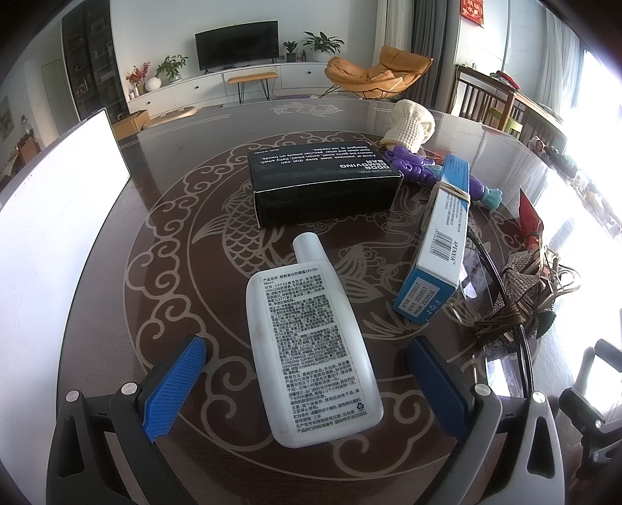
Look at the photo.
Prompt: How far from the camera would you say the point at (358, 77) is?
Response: approx. 141.8 cm

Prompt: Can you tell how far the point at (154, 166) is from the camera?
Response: approx. 24.7 cm

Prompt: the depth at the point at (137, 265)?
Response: approx. 15.2 cm

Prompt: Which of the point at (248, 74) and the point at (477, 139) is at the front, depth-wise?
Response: the point at (477, 139)

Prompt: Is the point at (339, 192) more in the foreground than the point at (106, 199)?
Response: yes

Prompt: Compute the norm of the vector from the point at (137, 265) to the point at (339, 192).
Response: approx. 15.9 cm

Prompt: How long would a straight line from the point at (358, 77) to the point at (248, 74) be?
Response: approx. 124.2 cm

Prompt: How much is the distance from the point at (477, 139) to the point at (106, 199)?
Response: approx. 60.8 cm

